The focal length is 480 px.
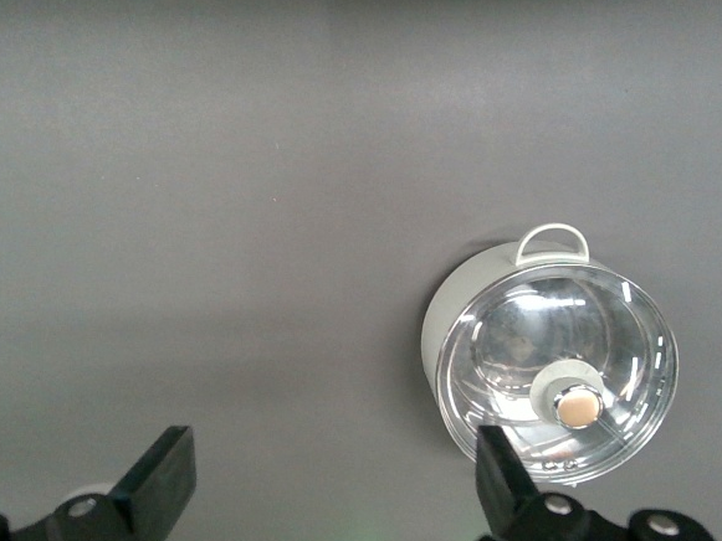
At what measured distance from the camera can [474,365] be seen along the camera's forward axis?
573 millimetres

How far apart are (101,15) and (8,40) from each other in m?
0.112

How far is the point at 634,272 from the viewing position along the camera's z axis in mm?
588

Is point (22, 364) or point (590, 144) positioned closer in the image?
point (590, 144)

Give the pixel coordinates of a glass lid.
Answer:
(554,372)

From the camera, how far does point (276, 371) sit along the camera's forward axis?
2.041ft

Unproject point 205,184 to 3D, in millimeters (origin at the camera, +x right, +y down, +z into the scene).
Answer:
(-185, -103, 571)

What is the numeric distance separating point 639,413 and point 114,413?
640mm

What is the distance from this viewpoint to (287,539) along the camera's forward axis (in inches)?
26.67

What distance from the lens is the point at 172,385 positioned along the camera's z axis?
62.7cm

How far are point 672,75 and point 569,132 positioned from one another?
0.414ft

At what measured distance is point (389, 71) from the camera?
54.2 cm

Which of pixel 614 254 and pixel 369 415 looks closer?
pixel 614 254

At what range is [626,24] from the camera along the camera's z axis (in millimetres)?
528

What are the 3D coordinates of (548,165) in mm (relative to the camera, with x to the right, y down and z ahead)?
(219, -123, 562)

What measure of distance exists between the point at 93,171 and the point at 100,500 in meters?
0.556

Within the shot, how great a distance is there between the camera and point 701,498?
2.150 ft

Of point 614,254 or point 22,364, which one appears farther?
point 22,364
